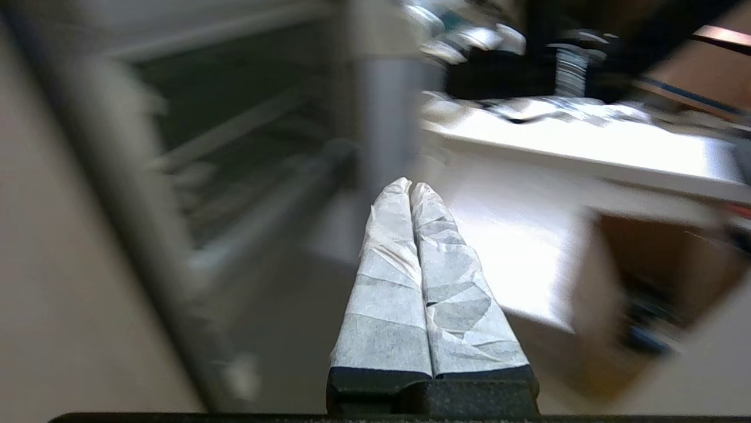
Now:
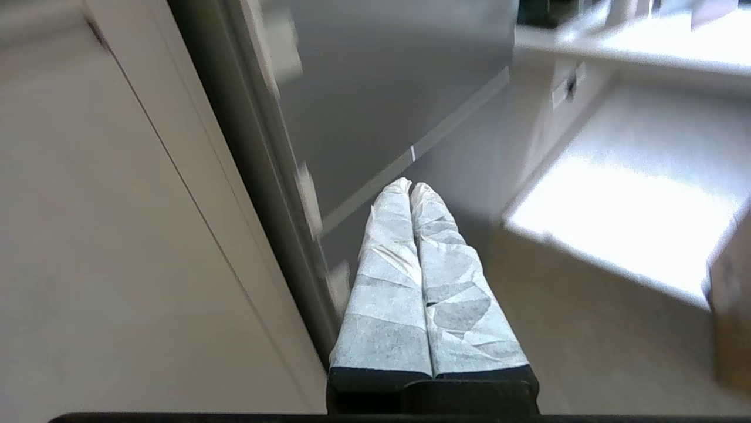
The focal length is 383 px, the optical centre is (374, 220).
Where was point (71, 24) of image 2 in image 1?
out of view
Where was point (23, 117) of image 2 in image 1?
out of view
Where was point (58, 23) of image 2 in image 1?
out of view
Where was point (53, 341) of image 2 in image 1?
out of view
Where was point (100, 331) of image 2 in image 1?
out of view
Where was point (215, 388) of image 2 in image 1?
out of view
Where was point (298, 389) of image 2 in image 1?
out of view
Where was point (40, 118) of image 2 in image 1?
out of view
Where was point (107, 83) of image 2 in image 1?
out of view
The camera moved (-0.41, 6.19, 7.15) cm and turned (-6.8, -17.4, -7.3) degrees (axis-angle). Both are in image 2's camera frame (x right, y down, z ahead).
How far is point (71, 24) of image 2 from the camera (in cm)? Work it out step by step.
In image 1: out of view, so can't triangulate
Depth by eye ≈ 30.6 cm
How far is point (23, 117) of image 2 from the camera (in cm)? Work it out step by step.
In image 1: out of view, so can't triangulate
Depth by eye ≈ 30.8 cm
